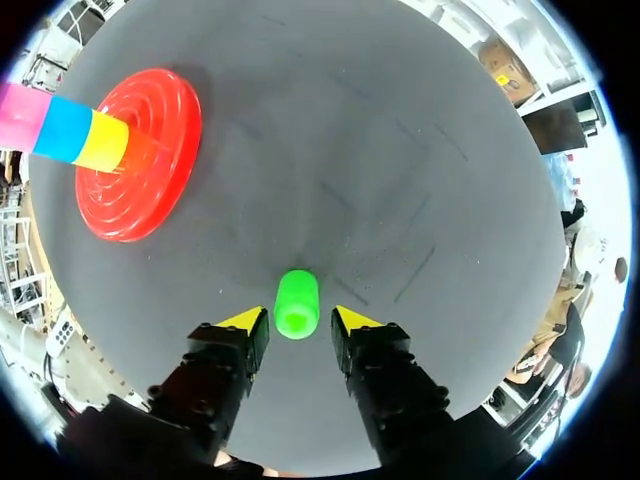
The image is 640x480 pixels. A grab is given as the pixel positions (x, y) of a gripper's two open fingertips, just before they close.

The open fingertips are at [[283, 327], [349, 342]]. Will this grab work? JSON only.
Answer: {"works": false, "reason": "slips"}

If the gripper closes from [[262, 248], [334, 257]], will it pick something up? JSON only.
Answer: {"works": false, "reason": "misses"}

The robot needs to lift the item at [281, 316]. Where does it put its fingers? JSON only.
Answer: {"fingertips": [[262, 295], [331, 298]]}

